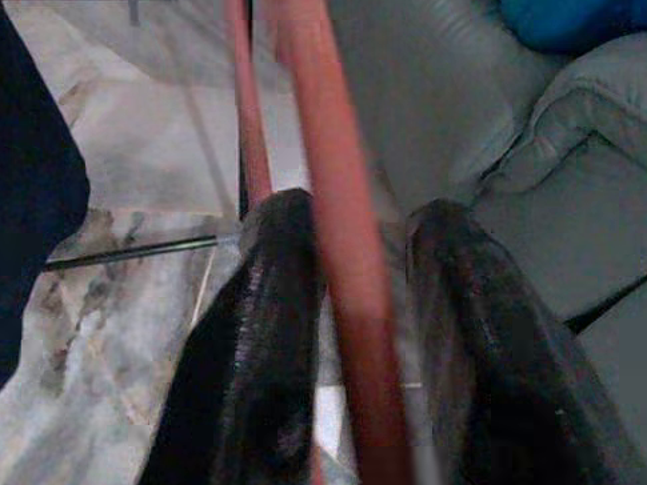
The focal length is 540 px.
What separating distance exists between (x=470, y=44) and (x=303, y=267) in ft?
2.241

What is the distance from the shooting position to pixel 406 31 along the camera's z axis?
79.8 cm

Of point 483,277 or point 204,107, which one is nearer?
point 483,277

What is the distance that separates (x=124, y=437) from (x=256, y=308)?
75.3 centimetres

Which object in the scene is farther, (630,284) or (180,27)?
(180,27)

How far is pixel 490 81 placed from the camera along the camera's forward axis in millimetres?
643

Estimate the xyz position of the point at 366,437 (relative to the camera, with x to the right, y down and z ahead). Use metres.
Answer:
(0.006, 0.025, 0.071)

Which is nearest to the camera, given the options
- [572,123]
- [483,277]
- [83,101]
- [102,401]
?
[483,277]

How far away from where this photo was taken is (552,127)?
1.899 feet

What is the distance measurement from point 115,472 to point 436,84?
66.6 cm

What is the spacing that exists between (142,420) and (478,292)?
0.763 m

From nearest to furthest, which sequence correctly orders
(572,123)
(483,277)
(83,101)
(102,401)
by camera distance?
(483,277) → (572,123) → (102,401) → (83,101)

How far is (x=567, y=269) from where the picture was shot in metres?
0.624

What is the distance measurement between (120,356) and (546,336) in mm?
795

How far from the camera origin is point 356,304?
7.4 centimetres

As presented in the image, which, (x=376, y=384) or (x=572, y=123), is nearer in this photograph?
(x=376, y=384)

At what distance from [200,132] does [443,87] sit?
48.0cm

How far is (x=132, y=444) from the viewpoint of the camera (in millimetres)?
728

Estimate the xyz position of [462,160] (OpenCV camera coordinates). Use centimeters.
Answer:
(18.2, -10.7, 69.9)

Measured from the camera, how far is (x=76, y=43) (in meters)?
1.041

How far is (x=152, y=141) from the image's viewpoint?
96.7 centimetres

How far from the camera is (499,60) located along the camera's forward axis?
25.18 inches

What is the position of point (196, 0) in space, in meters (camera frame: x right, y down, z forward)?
(-0.283, -0.544, 1.176)
